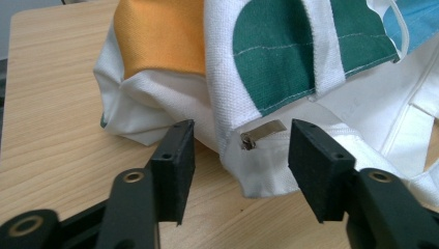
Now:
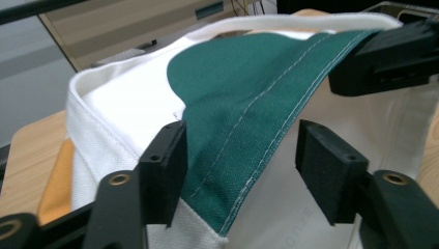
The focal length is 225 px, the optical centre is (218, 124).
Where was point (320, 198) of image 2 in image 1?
on the gripper
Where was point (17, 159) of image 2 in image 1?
[22, 36]
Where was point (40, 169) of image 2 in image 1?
[54, 47]
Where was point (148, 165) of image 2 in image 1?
on the gripper
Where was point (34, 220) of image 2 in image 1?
on the gripper
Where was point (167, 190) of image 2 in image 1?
on the gripper
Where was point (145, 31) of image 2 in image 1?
out of view
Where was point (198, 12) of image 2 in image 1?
out of view
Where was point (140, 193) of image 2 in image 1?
on the gripper
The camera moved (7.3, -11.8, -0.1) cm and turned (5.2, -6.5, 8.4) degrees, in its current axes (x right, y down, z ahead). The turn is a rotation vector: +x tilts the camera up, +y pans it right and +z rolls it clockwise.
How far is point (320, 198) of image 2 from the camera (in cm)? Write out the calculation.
In image 1: it moves with the camera, so can't triangulate
Estimated depth ~ 8.1 cm
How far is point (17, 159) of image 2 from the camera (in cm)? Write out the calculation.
In image 1: (22, 36)
Lens distortion: small
Without the rotation = (22, 36) rotated by (-5.2, 6.5, -8.4) degrees = (59, 89)
Parallax in y = 89 - 159 = -70 px
Pixels from centre = 89 - 124 = -35 px
Depth = (focal length * move down - pixels from centre * move ahead) / parallax = (225 * (-11.8) - (-35) * (-0.1)) / (-70) = (-2655 - 3.5) / (-70) = -2658.5 / (-70) = 38.0 cm
